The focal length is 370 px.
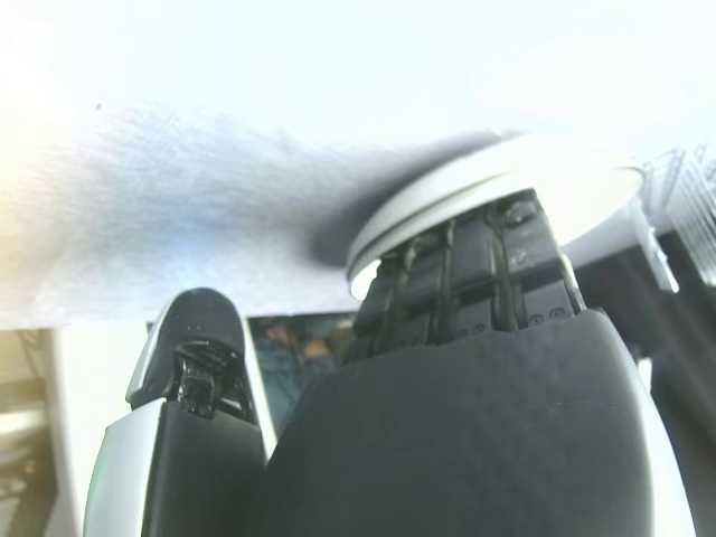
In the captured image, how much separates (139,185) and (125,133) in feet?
0.101

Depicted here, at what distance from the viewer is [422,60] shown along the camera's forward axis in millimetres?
135

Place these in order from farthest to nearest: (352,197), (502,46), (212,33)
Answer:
(352,197), (502,46), (212,33)

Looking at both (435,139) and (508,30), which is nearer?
(508,30)

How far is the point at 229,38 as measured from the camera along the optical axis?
10.4 cm

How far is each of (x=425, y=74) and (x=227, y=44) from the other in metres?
0.072

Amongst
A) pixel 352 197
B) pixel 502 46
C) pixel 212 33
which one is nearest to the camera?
pixel 212 33

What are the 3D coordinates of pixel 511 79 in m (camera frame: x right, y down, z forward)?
(0.056, -0.090, 0.161)

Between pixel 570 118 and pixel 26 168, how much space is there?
0.248 meters

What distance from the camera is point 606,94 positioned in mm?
194

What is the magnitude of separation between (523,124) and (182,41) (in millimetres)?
165

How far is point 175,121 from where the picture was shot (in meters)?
0.125

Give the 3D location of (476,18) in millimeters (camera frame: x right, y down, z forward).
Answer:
(32, -91, 125)

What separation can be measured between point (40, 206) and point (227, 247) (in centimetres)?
9.3

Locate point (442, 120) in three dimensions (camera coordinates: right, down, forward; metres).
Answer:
(0.028, -0.077, 0.172)

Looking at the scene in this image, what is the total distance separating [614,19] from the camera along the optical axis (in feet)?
0.474

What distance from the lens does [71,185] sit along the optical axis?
0.135 m

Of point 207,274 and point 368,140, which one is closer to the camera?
point 368,140

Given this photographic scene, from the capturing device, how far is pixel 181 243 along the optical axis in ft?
0.662

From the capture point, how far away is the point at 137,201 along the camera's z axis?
158mm

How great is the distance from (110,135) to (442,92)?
124mm

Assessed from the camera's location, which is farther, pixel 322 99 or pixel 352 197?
pixel 352 197

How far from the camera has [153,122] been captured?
0.122 metres
